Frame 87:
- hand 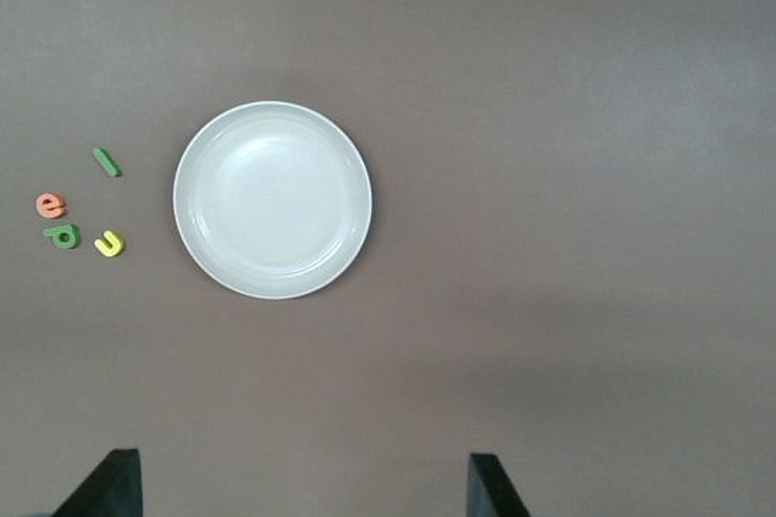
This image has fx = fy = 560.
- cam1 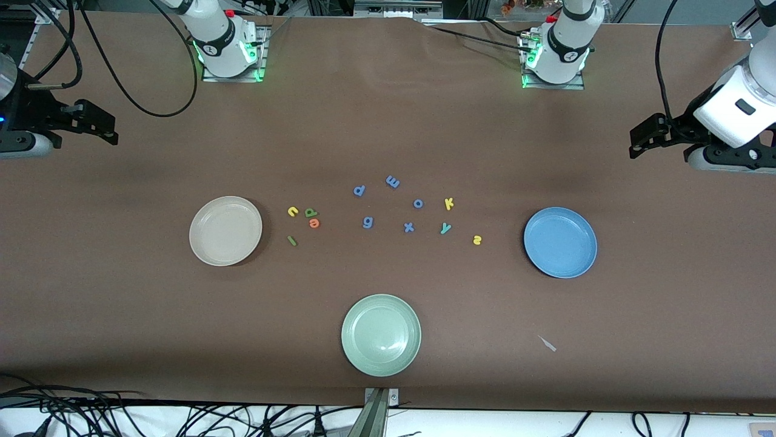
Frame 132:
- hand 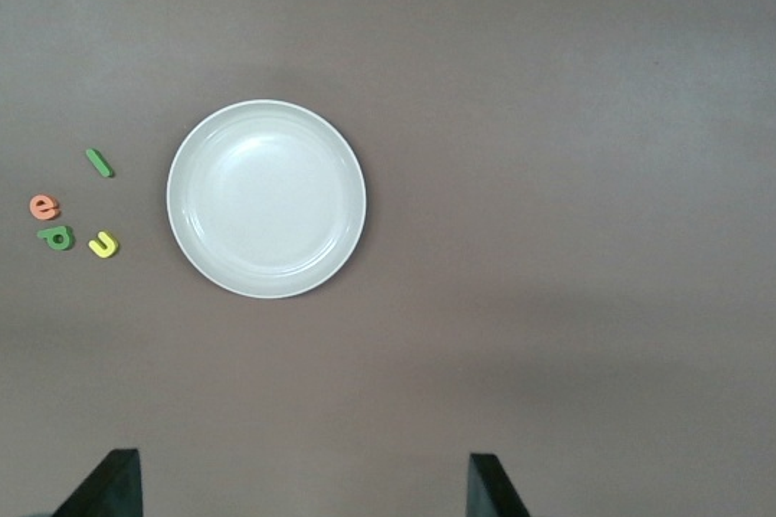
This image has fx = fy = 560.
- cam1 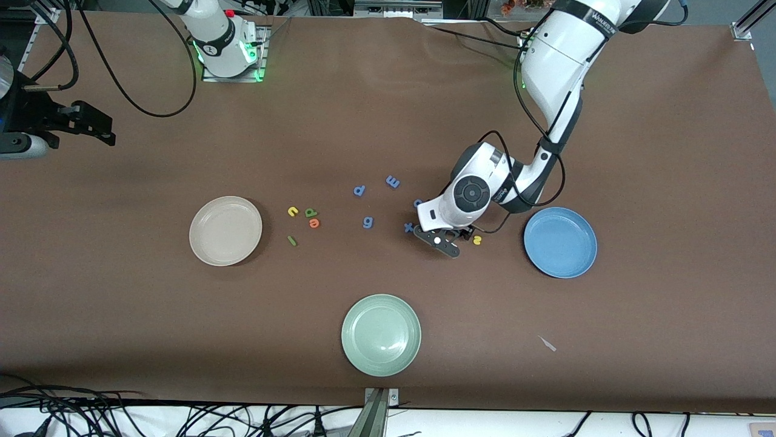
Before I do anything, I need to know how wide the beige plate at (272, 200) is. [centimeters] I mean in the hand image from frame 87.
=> 20.0
